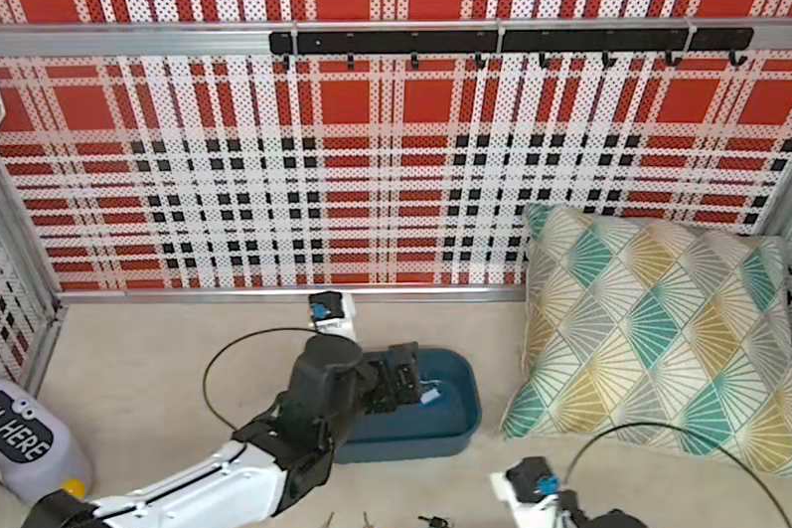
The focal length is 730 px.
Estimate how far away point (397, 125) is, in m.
1.049
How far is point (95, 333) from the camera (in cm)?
120.4
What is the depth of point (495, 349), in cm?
120.4
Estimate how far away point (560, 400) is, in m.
0.960
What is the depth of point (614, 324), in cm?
97.6
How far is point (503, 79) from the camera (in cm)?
99.1
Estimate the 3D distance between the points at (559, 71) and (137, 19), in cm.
55.2
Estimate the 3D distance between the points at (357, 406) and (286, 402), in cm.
9.7
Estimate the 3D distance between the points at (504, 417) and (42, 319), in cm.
81.2
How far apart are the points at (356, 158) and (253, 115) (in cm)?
16.3
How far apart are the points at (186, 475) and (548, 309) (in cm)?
63.4
